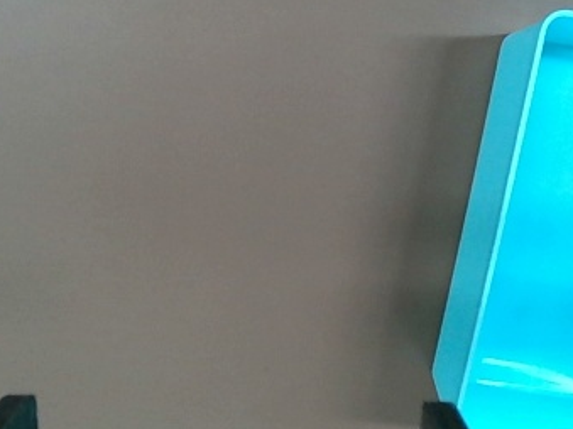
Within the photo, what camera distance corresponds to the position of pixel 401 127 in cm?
52.9

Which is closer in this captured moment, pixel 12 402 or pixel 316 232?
pixel 12 402

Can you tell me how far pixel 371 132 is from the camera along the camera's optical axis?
0.53m

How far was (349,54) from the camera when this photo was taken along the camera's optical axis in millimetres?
515

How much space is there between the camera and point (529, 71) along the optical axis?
0.43m

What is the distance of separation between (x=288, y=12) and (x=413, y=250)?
221 millimetres

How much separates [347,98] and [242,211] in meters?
0.13

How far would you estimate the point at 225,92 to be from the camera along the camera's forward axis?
519 millimetres

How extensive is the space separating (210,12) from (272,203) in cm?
16.1

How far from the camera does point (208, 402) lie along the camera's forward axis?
58.1cm

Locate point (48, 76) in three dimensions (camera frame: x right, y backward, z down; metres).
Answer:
(-0.191, -0.514, -0.110)

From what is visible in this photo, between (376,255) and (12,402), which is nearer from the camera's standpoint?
(12,402)

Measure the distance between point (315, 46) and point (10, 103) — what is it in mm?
249

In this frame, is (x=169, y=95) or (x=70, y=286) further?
(x=70, y=286)

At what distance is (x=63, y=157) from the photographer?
1.735 feet

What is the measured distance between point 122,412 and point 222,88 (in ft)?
0.97

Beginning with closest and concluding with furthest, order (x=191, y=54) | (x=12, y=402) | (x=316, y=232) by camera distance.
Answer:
(x=12, y=402), (x=191, y=54), (x=316, y=232)

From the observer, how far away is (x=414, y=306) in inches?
22.22

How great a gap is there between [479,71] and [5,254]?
41.8 centimetres

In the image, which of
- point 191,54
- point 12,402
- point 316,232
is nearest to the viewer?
point 12,402

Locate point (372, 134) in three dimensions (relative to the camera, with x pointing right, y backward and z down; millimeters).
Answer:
(70, -530, -66)

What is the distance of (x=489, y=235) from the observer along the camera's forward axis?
18.44 inches

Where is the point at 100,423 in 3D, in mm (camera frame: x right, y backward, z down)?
(-164, -583, 183)
